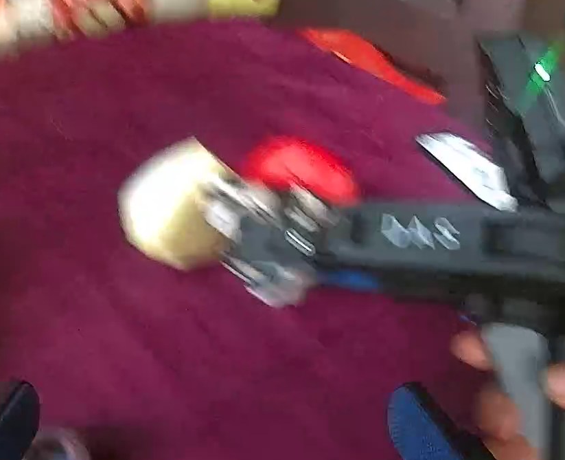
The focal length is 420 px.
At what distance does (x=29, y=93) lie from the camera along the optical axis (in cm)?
38.5

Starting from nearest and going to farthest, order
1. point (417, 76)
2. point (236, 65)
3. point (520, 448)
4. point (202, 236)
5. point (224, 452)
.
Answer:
point (520, 448)
point (224, 452)
point (202, 236)
point (236, 65)
point (417, 76)

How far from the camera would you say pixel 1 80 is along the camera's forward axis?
0.408 meters

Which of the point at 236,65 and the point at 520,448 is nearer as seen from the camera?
the point at 520,448

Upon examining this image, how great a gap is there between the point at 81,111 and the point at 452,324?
0.363 metres

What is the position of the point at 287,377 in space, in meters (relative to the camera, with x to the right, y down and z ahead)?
(0.004, 0.070, 0.193)

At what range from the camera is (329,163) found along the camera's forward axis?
0.252 metres

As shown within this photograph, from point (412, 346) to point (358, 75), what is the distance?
40.8cm

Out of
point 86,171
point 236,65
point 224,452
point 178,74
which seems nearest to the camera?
point 224,452

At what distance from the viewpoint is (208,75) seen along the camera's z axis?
45.6 cm

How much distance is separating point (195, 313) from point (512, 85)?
18.0 centimetres

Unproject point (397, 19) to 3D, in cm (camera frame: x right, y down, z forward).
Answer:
(25.1, -43.2, 77.4)

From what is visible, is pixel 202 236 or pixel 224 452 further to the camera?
pixel 202 236

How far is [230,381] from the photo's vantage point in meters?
0.185

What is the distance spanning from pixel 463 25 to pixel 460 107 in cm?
15.8

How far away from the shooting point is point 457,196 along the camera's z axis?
344 mm

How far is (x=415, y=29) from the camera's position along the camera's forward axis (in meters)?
0.751

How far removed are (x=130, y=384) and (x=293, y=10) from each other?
0.868 meters

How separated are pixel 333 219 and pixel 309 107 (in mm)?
322

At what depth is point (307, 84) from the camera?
18.79 inches

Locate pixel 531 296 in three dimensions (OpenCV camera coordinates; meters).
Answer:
(0.075, 0.017, 0.109)

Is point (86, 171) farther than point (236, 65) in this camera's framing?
No

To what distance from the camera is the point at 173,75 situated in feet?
1.457
